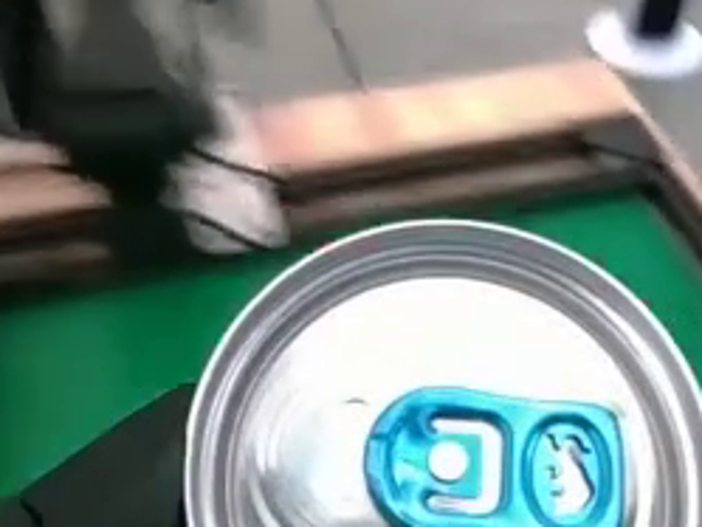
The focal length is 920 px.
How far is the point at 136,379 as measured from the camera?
0.56 meters

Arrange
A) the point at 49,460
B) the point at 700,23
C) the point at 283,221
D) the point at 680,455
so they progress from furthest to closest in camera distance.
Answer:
the point at 700,23 > the point at 283,221 > the point at 49,460 > the point at 680,455

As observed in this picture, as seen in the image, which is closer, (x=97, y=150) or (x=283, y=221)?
(x=97, y=150)

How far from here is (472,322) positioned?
10.1 centimetres

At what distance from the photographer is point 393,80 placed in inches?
89.01

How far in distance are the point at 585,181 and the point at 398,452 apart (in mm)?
606

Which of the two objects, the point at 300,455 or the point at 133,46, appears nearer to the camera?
the point at 300,455

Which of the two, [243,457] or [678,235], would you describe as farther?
[678,235]

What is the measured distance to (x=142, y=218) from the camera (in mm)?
617

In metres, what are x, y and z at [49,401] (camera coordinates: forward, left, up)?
(0.547, 0.181, -0.083)

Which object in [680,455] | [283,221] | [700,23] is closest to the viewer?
[680,455]

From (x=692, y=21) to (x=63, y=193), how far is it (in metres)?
2.27

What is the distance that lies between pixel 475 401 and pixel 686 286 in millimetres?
560

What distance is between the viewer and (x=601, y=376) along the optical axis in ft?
0.32

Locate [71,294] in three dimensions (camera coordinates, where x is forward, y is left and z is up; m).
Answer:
(0.608, 0.186, -0.021)

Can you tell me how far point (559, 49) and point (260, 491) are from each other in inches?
94.50

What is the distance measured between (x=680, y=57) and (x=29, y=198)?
203.0 cm

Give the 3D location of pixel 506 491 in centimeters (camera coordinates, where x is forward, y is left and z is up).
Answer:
(9.2, -1.6, -2.3)

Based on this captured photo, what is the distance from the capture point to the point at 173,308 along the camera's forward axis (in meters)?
0.60

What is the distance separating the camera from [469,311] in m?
0.10

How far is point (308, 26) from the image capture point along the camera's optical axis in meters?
2.46

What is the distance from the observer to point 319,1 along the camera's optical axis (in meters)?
2.55

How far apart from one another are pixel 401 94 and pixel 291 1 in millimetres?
1907
